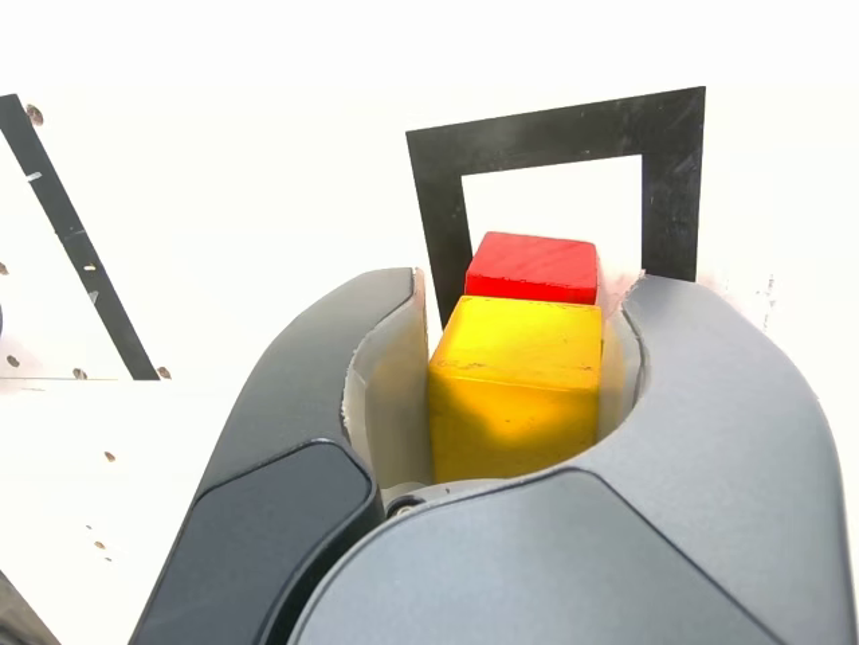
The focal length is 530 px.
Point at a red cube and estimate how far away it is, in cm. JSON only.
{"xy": [533, 269], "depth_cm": 17.0}
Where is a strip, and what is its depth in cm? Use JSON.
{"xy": [66, 242], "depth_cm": 26.0}
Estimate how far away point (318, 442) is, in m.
0.074
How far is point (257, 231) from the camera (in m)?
0.226
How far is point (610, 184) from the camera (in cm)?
17.9
